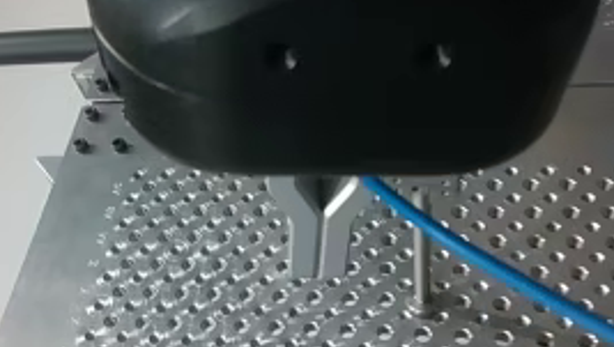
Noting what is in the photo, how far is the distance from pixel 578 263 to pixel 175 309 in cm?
22.5

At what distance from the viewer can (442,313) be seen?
1.237ft

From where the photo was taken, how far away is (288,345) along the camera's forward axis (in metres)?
0.378

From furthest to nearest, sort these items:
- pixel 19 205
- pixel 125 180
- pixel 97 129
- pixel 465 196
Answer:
pixel 19 205, pixel 97 129, pixel 125 180, pixel 465 196

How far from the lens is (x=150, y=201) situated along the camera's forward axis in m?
0.455

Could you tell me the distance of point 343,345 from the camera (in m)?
0.372

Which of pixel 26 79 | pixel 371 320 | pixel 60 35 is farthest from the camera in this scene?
pixel 26 79

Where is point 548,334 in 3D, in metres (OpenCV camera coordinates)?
(0.123, 0.083, 0.361)

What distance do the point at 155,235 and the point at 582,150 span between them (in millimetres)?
265

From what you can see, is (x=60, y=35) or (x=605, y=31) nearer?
(x=605, y=31)

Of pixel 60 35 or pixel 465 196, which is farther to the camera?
pixel 60 35

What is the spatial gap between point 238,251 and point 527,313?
16.8 centimetres

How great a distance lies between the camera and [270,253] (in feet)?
1.374

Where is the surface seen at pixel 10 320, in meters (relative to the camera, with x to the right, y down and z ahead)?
(-0.181, 0.089, 0.412)

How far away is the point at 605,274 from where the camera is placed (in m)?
0.377

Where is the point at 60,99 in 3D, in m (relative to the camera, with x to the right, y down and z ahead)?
(-0.555, -0.166, 1.568)

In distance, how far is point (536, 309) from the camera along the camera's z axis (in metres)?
0.375

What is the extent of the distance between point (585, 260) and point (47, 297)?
12.31 inches

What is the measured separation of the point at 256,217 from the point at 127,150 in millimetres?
116

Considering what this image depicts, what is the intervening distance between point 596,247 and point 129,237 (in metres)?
0.275

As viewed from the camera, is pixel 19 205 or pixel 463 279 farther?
pixel 19 205

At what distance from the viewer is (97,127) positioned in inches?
19.88

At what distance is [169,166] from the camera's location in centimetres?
47.1
